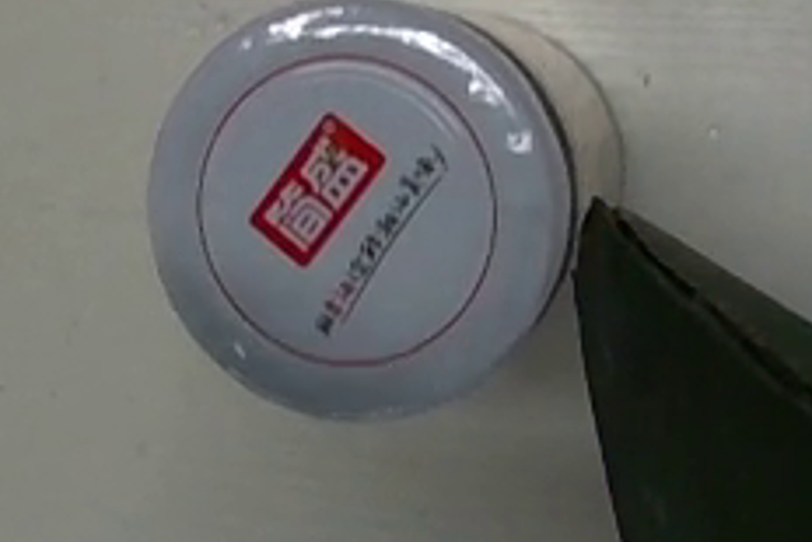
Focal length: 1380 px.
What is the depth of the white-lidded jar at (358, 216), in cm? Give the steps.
Physical size ~ 6.0 cm
Opposite edges: (310, 410), (411, 6)
Apparent size = sqrt((411 - 310)**2 + (410 - 6)**2) = 416 px
Depth = focal length * physical size / apparent size = 1380 * 6.0 / 416 = 19.9 cm
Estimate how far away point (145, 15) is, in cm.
31.0
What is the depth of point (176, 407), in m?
0.308
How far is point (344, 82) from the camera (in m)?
0.195
